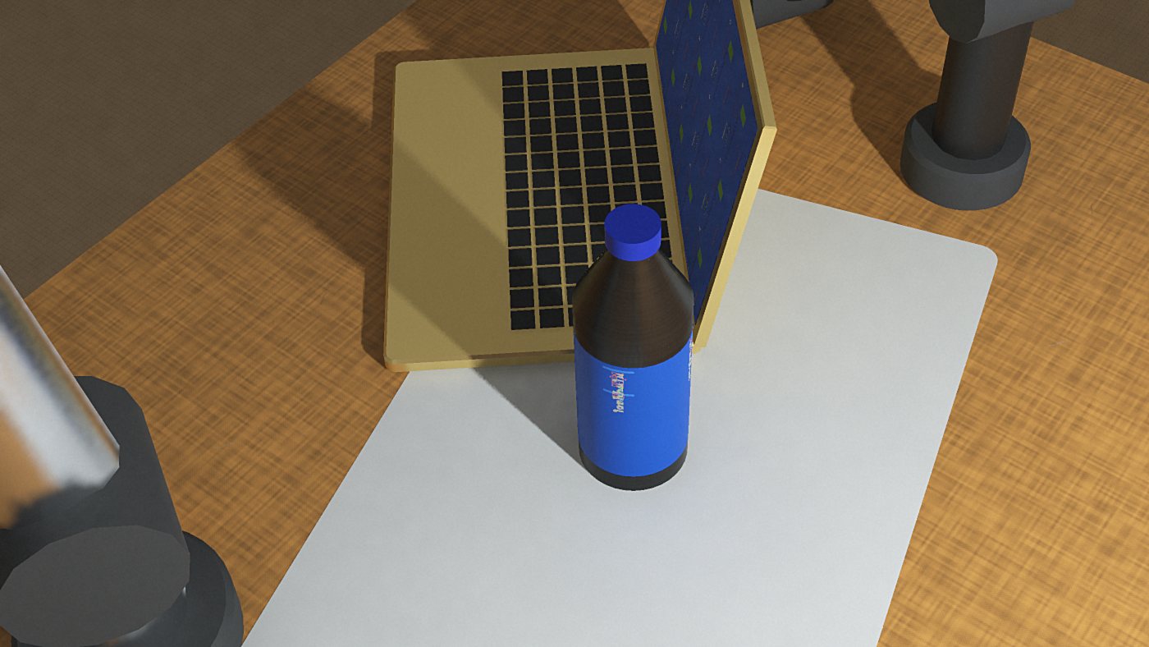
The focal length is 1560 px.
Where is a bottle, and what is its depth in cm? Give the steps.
Position in the image: (633, 356)
Edges: (574, 347), (691, 347)
Span in the image = 691 - 574 = 117 px
True span ≈ 6.6 cm
Distance from the camera = focal length · true span / span in the image = 1560 · 6.6 / 117 = 88.0 cm
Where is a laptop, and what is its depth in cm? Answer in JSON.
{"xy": [552, 175], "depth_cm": 111.9}
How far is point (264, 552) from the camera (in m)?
0.929
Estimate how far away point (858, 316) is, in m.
1.038
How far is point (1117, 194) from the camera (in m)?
1.108
